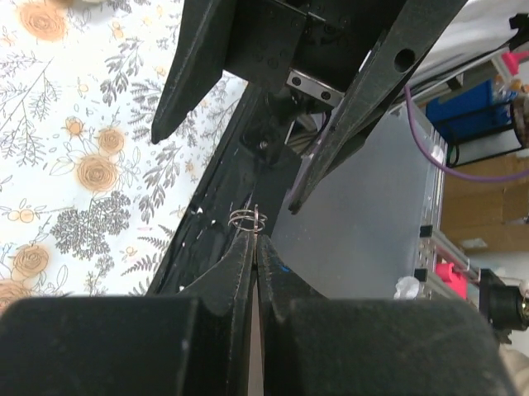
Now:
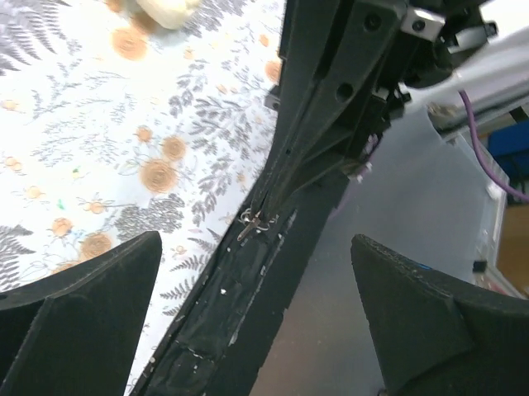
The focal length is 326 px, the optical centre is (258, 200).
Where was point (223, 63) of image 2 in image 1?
[158, 42]
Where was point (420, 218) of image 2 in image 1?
[371, 190]
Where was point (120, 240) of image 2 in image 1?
[59, 249]
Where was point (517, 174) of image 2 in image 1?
[453, 139]
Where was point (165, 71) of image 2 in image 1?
[92, 52]
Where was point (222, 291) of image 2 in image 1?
[181, 288]
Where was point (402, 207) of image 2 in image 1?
[353, 182]
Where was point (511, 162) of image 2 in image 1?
[446, 127]
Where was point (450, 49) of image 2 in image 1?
moved
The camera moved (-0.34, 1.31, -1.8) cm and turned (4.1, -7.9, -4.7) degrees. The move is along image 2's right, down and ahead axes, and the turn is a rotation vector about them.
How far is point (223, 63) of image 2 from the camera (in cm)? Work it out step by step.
In image 1: (158, 42)
Lens distortion: small
With the camera's turn undone = (158, 42) rotated by (-4.1, 7.9, 4.7) degrees = (219, 69)
Parallax in y = 69 − 63 = 6 px, too small to triangulate
Depth by eye ≈ 46.8 cm
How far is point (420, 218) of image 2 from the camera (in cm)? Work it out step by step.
In image 1: (371, 190)
Lens distortion: small
With the camera's turn undone = (371, 190) rotated by (-4.1, 7.9, 4.7) degrees = (424, 225)
Parallax in y = 225 − 218 = 7 px, too small to triangulate
Depth by eye ≈ 63.1 cm
